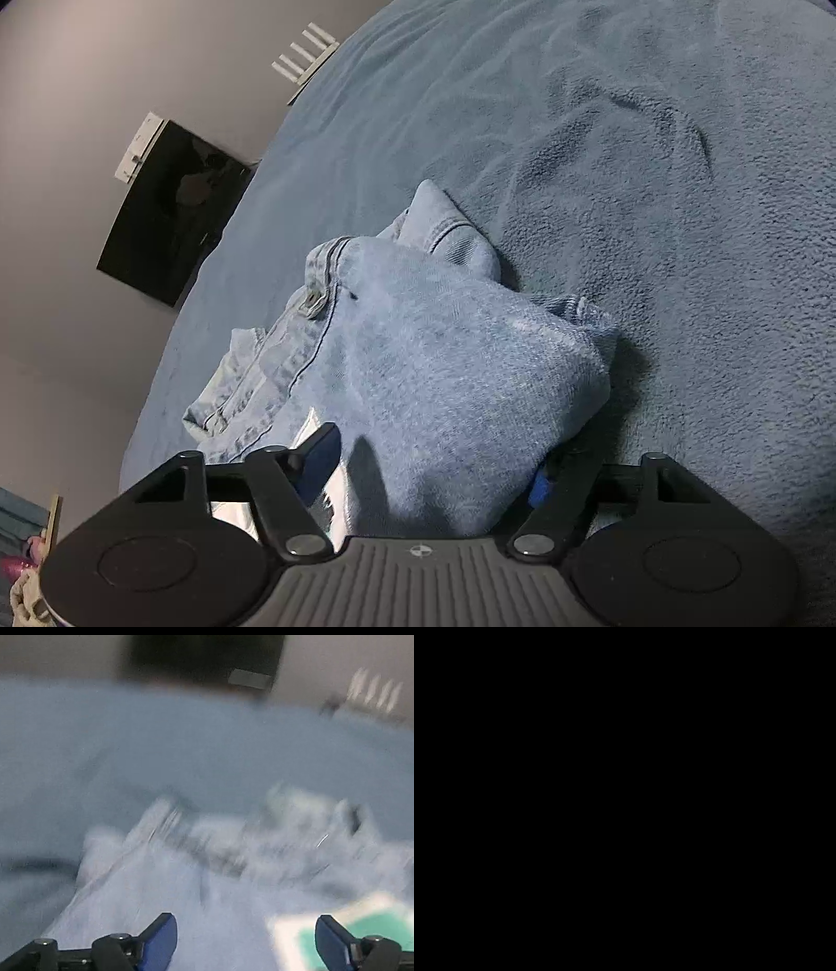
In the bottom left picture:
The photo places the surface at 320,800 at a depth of 0.447 m.
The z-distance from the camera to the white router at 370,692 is 1.750 m.
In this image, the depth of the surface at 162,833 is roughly 0.315 m.
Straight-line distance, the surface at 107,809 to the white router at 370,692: 1.855 m.
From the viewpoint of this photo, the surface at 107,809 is 0.355 m away.
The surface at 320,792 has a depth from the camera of 0.469 m.
